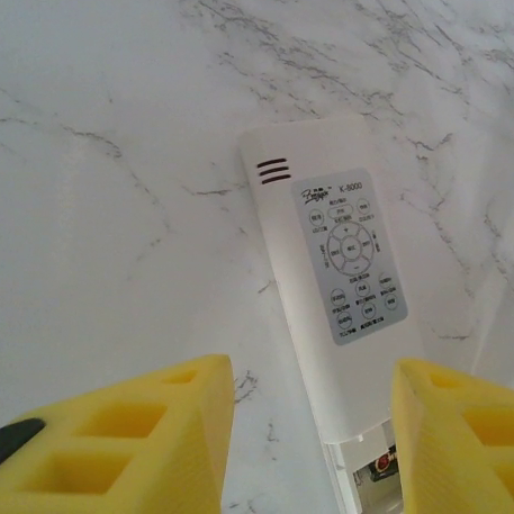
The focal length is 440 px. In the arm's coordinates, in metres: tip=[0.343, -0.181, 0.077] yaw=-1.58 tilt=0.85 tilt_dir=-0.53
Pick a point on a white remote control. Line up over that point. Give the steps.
White remote control: pixel (330, 249)
Going straight down, the gripper lands at: (219, 359)
Gap right in the image ≈ 0.033 m
Gap up in the image ≈ 0.039 m
Image right, in the arm's axes = (cos(yaw), sin(yaw)) = (cos(-1.58), sin(-1.58)) = (-0.009, -1.000)
Image up, in the arm's axes = (-sin(yaw), cos(yaw)) = (1.000, -0.009)
Move = gap right × image right + gap up × image up = 0.033 × (-0.009, -1.000) + 0.039 × (1.000, -0.009) = (0.039, -0.033) m
New position = tip + move = (0.343, -0.181) + (0.039, -0.033) = (0.382, -0.214) m
Distance to move = √(0.039² + (-0.033)²) = 0.051 m
Lined up before the move (within 0.02 m)? 0.051 ≥ 0.02, so no
